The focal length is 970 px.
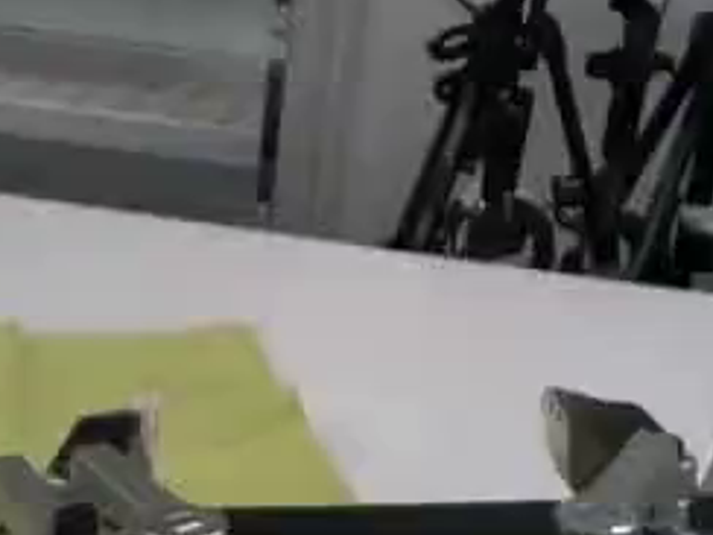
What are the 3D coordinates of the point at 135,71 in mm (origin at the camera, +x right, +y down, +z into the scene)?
(-290, -257, 1255)

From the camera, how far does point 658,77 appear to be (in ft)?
3.931

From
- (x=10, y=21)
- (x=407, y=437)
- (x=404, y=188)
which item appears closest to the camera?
(x=407, y=437)

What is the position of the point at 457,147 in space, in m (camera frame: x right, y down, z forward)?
(0.116, -0.139, 1.117)

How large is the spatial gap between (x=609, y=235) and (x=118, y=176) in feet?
2.392

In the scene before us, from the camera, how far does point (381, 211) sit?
5.275 feet

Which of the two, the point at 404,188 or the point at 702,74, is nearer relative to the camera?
the point at 702,74

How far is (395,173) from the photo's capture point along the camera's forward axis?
5.202 feet

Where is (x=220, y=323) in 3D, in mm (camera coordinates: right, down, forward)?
(-70, 28, 495)

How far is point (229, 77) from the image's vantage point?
4.173ft

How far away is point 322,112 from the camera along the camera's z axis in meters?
1.488

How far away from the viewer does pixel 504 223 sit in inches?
42.75

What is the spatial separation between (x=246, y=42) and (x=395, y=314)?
93.3 cm

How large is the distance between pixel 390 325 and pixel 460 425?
0.314ft

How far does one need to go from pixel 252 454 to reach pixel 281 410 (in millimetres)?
30

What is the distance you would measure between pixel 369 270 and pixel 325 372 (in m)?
0.130

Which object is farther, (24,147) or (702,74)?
(24,147)

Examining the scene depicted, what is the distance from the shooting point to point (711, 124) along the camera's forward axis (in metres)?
1.164

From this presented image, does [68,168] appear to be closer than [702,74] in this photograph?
No

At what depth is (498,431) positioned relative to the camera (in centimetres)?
43.1

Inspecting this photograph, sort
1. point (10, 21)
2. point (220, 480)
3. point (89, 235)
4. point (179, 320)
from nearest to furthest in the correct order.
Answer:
point (220, 480), point (179, 320), point (89, 235), point (10, 21)

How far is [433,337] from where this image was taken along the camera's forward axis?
19.97 inches

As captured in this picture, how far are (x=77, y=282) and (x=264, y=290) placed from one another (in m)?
0.101
